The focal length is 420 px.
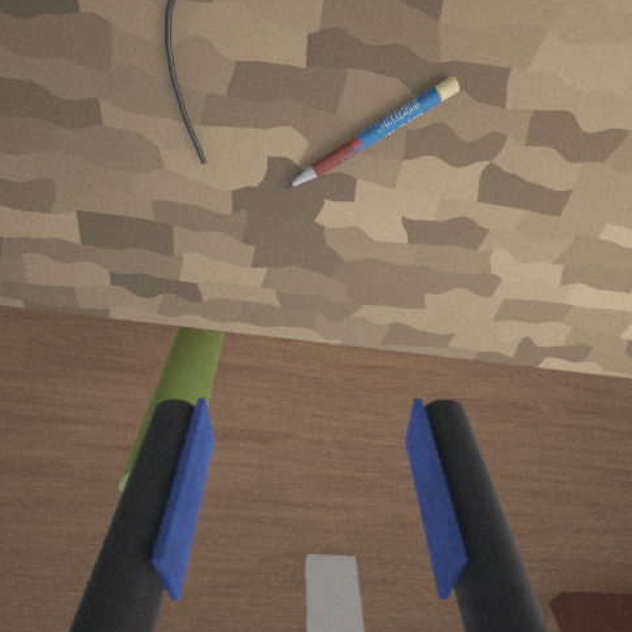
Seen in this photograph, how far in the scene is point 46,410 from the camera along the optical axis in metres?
1.339

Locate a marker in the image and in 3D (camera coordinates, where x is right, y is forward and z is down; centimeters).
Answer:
(379, 130), at (4.8, 32.6, -14.1)

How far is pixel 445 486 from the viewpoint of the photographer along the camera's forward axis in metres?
0.084

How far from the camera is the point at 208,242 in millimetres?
382

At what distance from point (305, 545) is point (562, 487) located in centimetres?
111.7

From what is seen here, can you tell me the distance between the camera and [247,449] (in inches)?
58.67

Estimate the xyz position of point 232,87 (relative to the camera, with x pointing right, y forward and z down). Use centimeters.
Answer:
(-6.2, 31.6, -16.9)

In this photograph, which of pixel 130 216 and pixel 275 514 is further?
pixel 275 514

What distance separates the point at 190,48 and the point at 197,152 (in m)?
0.069

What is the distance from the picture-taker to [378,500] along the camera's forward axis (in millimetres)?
1703

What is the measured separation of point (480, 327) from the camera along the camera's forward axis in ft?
1.480

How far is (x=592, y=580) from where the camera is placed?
2.207m

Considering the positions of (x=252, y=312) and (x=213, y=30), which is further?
(x=252, y=312)

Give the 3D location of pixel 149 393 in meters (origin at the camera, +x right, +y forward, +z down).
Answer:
(-0.524, 1.319, 0.246)

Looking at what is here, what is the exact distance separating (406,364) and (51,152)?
1.115 meters

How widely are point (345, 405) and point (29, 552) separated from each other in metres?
1.597

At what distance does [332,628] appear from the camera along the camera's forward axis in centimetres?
168.3

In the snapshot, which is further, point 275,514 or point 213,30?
point 275,514
